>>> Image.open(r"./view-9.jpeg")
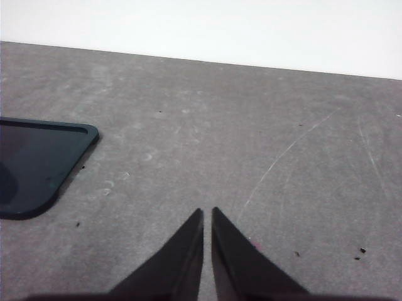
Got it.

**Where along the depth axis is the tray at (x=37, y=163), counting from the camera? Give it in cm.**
31.9 cm

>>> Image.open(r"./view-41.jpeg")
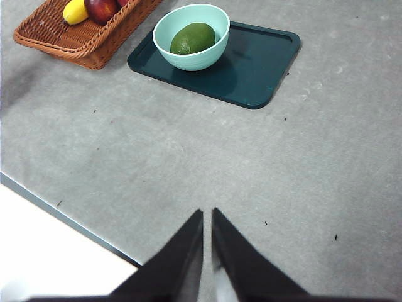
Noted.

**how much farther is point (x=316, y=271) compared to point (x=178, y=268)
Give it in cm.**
21.8 cm

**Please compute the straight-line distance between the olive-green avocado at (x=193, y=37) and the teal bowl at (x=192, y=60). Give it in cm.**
4.4 cm

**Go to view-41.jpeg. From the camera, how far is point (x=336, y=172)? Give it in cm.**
34.5 cm

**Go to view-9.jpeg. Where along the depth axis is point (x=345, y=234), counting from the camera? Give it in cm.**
27.5 cm

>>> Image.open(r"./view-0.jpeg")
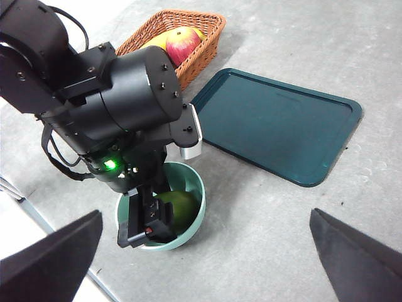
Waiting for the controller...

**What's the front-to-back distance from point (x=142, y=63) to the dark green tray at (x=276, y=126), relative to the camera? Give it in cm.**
23.0 cm

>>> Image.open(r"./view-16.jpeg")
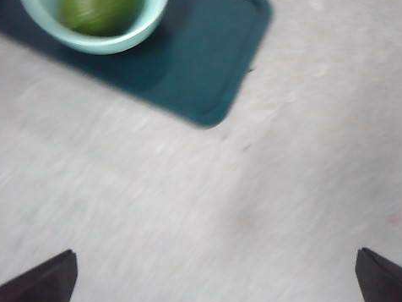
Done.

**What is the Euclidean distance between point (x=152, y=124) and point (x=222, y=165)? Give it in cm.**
8.0 cm

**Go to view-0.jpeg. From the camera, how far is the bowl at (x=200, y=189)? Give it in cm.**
37.2 cm

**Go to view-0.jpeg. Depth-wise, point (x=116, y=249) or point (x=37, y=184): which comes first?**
point (x=116, y=249)

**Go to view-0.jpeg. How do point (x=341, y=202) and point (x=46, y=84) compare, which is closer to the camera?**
point (x=46, y=84)

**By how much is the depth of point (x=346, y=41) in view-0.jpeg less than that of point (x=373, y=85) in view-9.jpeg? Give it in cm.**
13.2 cm

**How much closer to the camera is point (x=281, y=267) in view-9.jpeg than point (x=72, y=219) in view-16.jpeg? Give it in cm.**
10.9 cm

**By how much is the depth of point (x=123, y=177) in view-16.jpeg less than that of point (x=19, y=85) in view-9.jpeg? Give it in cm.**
13.3 cm

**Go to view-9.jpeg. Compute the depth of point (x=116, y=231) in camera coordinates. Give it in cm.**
25.6 cm

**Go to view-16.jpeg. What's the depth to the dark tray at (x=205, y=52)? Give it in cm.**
39.8 cm

